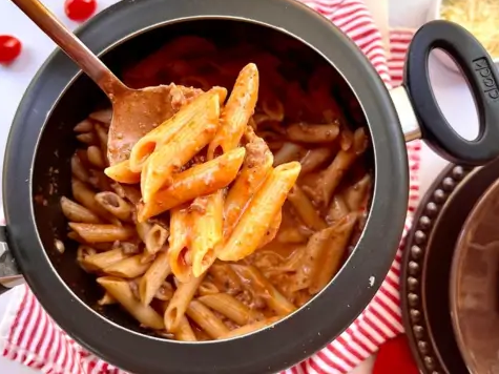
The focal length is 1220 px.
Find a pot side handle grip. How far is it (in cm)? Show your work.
Location: (478, 89)
Opposite edges: (431, 21), (483, 163)
Size in the image = √((483 − 431)² + (163 − 21)²) = 151 px
Real size ≈ 9.3 cm
Depth = focal length × real size ÷ size in the image = 1220 × 9.3 ÷ 151 = 75.1 cm
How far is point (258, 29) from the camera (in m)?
0.756
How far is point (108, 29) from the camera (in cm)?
74.4
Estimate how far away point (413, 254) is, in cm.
84.9
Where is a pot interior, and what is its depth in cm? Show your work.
Location: (132, 54)
Opposite edges: (35, 205), (309, 47)
Size in the image = √((309 − 35)² + (205 − 47)²) = 316 px
Real size ≈ 19.9 cm
Depth = focal length × real size ÷ size in the image = 1220 × 19.9 ÷ 316 = 76.8 cm
